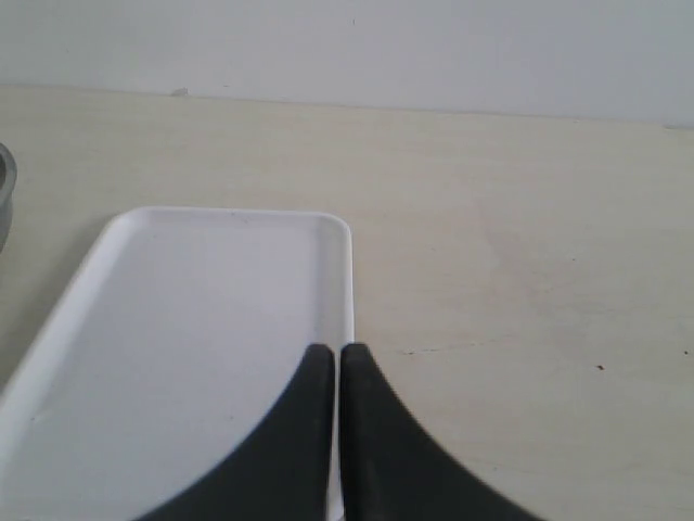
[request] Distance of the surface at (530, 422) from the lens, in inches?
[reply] about 12.6in
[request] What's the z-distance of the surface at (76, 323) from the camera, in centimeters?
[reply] about 36.8cm
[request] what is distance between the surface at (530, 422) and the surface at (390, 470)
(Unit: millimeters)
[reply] about 282mm
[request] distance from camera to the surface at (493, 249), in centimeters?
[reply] about 45.6cm
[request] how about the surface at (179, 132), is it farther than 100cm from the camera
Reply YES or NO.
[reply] NO
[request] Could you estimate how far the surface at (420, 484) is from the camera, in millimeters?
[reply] about 67mm
